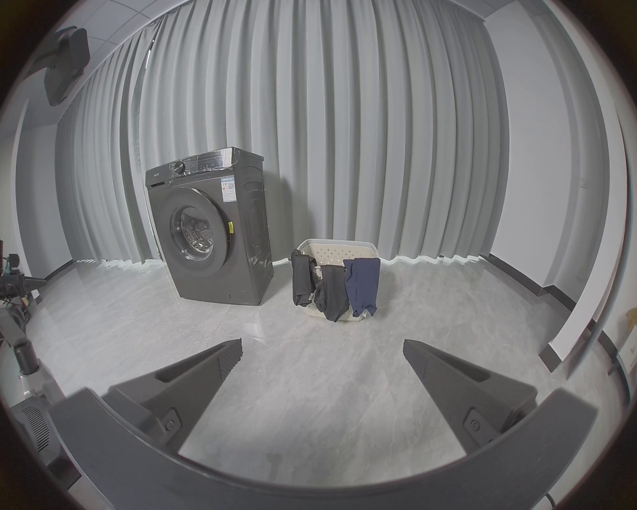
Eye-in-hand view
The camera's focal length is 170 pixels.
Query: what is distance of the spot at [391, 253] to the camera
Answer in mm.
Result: 1391 mm
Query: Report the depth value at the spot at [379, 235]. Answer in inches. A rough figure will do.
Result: 55 in
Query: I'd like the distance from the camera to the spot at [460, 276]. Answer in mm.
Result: 1182 mm
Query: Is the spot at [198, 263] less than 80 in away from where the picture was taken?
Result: Yes
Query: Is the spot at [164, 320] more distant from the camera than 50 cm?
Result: Yes
